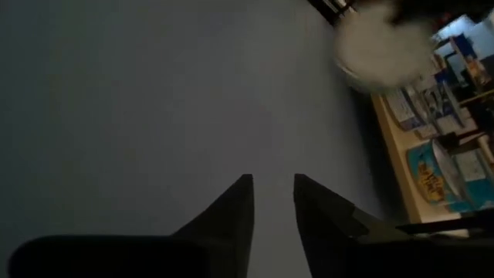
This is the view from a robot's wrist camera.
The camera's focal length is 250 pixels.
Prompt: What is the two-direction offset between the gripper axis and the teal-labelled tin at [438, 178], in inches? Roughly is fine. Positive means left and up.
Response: [-9, -4]

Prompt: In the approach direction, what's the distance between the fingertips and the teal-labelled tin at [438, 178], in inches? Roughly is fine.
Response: 7

